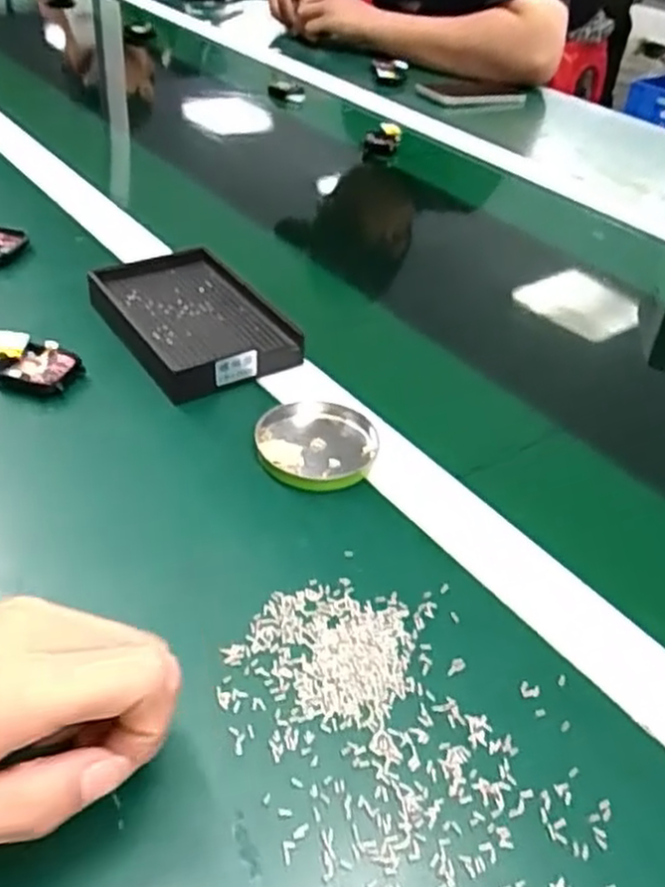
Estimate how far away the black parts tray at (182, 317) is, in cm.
50.2
